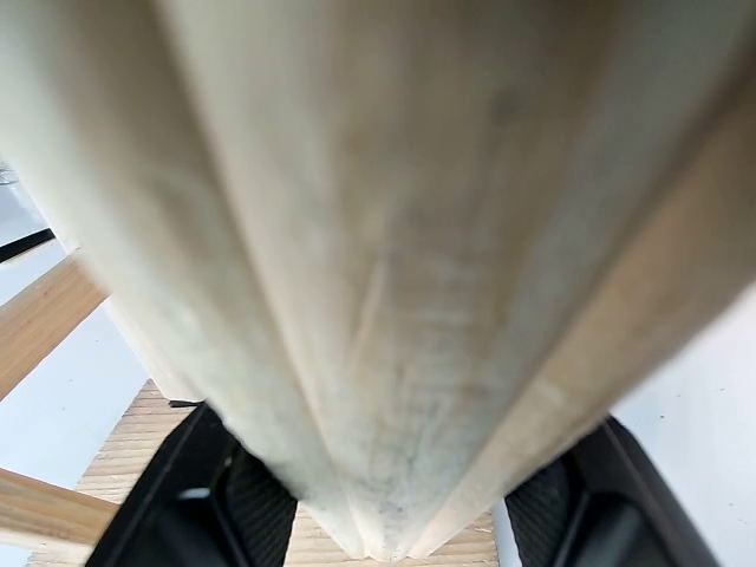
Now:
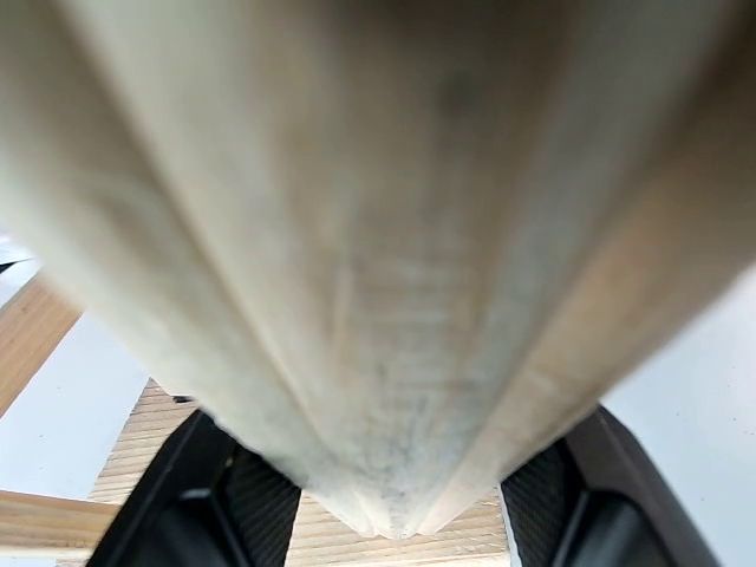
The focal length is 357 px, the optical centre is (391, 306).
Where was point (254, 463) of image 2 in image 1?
on the gripper
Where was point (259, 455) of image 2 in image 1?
on the gripper
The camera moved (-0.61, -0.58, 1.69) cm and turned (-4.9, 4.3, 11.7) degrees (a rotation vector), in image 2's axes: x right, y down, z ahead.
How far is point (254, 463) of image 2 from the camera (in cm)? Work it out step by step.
Same point in image 1: it moves with the camera, so can't triangulate
Estimated depth ≈ 6.0 cm
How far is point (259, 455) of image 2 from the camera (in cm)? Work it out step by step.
Same point in image 1: it moves with the camera, so can't triangulate
Estimated depth ≈ 6.2 cm
